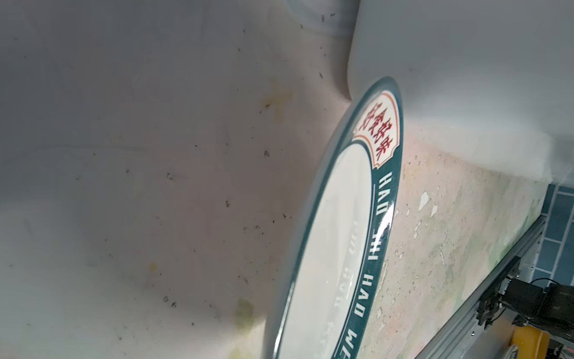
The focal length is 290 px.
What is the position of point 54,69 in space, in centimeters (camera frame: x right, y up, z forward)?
(-8.7, 3.8, 10.5)

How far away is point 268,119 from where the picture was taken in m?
0.173

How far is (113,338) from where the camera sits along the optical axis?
130 mm

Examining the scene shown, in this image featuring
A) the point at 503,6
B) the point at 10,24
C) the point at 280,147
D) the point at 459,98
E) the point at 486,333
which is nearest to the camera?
the point at 10,24

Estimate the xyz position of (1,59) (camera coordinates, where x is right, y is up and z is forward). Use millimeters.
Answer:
(-97, 38, 96)

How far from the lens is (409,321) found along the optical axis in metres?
0.378

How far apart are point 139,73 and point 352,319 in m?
0.174

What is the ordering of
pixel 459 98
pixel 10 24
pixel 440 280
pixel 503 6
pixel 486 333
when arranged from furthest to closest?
1. pixel 486 333
2. pixel 440 280
3. pixel 459 98
4. pixel 503 6
5. pixel 10 24

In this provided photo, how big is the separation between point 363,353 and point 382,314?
0.045m

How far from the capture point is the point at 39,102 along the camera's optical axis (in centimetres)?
10.3

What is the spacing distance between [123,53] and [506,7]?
0.496 ft

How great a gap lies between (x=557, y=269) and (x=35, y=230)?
113.7 cm

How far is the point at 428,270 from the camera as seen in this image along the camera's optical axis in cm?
38.5

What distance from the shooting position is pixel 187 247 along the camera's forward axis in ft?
0.488

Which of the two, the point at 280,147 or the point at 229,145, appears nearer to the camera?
the point at 229,145

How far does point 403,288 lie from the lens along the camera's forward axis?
0.347m

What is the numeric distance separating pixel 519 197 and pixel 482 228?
176 millimetres

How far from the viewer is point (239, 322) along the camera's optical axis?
181 millimetres

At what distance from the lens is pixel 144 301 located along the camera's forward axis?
5.41 inches

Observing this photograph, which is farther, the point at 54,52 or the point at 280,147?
the point at 280,147

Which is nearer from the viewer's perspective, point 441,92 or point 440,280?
point 441,92

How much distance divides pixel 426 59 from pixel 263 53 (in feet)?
0.268

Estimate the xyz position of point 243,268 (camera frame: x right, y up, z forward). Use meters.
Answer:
(-0.028, -0.053, 0.176)
